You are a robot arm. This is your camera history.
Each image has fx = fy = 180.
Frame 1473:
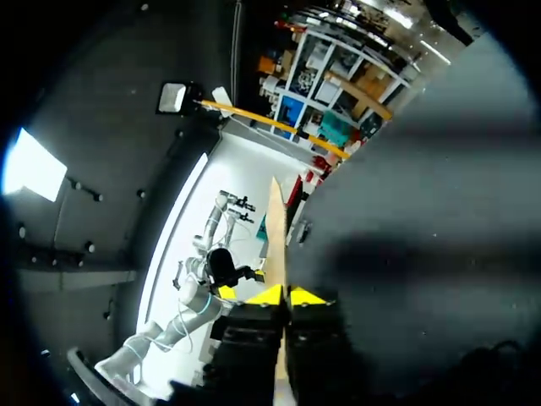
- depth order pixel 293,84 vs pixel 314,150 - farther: pixel 314,150
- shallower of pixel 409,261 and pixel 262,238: pixel 409,261
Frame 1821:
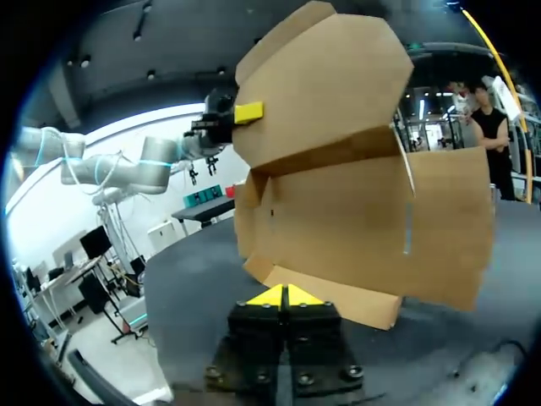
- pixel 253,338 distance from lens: 0.06 m
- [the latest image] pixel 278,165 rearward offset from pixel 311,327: 0.16 m
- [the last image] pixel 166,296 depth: 0.26 m
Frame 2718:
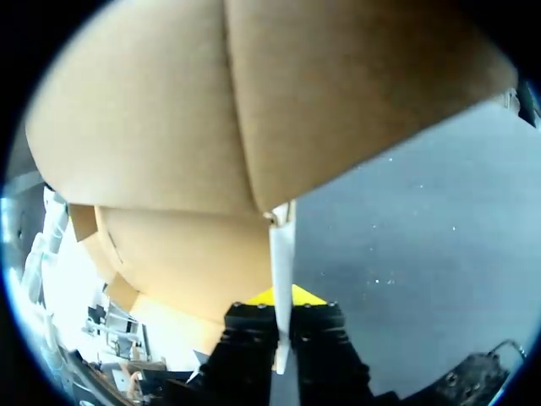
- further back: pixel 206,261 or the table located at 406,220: the table located at 406,220
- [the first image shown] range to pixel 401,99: 1.43 m
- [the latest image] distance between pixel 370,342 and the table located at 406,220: 0.13 m
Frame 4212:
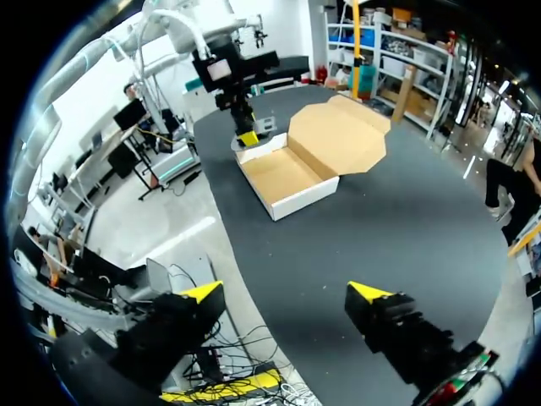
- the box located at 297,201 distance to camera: 0.31 m
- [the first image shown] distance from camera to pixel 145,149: 2.16 m
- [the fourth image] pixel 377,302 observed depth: 0.07 m
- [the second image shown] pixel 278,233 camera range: 0.28 m
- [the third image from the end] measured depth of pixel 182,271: 0.35 m
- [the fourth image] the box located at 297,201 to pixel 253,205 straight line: 0.09 m
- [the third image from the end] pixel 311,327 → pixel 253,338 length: 0.03 m
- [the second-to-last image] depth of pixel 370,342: 0.12 m
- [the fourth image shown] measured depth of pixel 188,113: 2.37 m
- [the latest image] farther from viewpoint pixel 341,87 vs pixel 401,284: pixel 341,87
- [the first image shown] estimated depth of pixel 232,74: 2.44 m
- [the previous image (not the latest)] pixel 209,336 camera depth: 0.13 m
